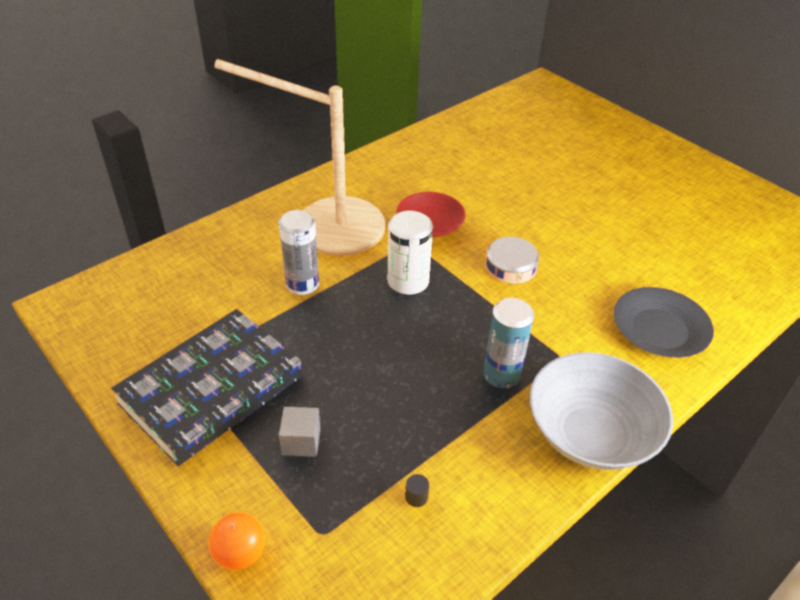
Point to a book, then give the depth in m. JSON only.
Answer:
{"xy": [207, 385], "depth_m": 0.989}

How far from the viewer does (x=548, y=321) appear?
113.8 cm

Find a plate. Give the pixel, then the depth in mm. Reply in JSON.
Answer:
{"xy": [663, 322], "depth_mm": 1137}

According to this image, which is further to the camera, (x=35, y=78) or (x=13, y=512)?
(x=35, y=78)

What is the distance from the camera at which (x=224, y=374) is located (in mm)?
1003

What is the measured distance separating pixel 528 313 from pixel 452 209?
40.0cm

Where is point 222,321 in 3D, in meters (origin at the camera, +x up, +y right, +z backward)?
(-0.031, -0.259, -1.073)

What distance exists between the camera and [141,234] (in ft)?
7.298

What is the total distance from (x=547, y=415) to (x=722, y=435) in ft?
3.382

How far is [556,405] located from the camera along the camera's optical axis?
1009 millimetres

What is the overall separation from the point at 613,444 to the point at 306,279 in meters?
0.510

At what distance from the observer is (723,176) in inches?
56.14

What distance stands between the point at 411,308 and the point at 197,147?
7.000 ft

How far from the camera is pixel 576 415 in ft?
3.305

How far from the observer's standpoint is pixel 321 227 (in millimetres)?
1264

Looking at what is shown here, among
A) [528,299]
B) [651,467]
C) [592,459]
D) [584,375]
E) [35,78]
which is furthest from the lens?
[35,78]

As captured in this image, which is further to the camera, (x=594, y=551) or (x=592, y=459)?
(x=594, y=551)

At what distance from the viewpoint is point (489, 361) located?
1018 millimetres

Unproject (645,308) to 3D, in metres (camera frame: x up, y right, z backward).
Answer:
(-0.013, 0.386, -1.157)
